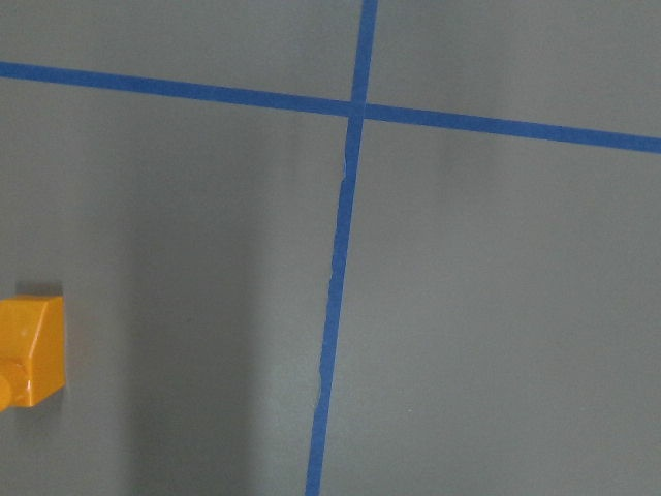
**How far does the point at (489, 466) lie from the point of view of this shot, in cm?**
Approx. 33.9 cm.

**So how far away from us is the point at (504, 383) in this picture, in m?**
Approx. 0.333 m.

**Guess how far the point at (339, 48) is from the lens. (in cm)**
Approx. 31.1 cm.

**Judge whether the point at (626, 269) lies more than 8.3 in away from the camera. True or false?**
True.

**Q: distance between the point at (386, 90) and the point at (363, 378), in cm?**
Approx. 19.6 cm.

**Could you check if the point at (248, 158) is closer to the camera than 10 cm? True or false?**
False.

